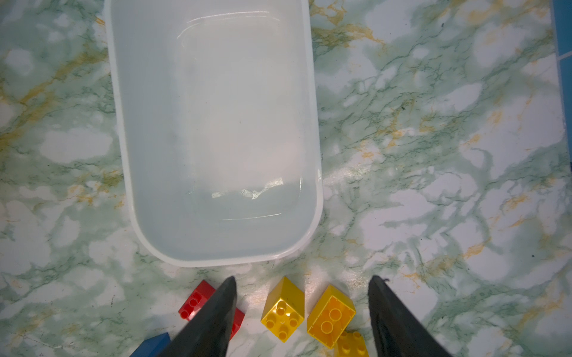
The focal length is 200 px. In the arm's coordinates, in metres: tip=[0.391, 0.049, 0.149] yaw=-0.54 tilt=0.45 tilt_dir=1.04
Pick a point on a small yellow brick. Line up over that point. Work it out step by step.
Small yellow brick: at (350, 345)
Going straight down, the gripper lands at: (299, 235)
Error right in the picture ≈ 0.015 m
Error up in the picture ≈ 0.002 m
Picture right, in the arm's axes = (cos(yaw), sin(yaw)) = (cos(-0.54), sin(-0.54)) = (0.858, -0.514)
Picture up, in the arm's axes = (-sin(yaw), cos(yaw)) = (0.514, 0.858)
Move = error right * picture right + error up * picture up = 0.015 * (0.858, -0.514) + 0.002 * (0.514, 0.858) = (0.014, -0.006) m
Target = tip + move = (0.391, 0.049) + (0.014, -0.006) = (0.405, 0.043) m
Length of the move = sqrt(0.014^2 + (-0.006)^2) = 0.015 m
Lined up to begin with (within 0.02 m)? 0.015 < 0.02, so yes
